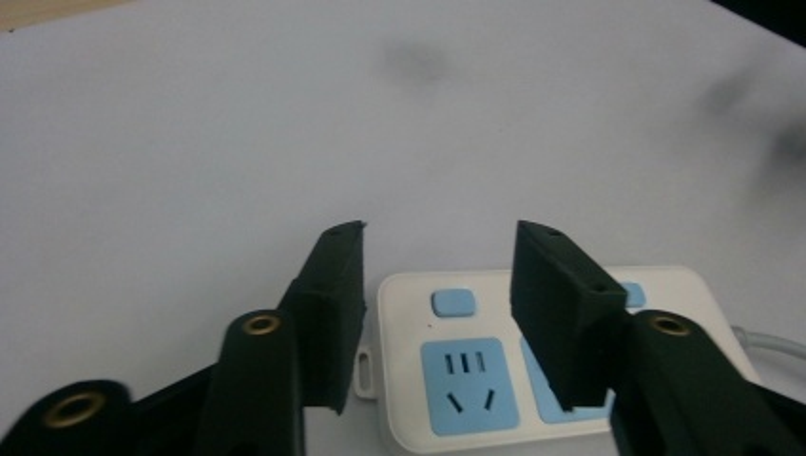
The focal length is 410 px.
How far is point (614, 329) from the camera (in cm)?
7.4
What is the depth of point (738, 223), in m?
0.275
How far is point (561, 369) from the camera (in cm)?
8.0
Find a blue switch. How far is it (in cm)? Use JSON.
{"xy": [451, 301], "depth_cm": 17.9}
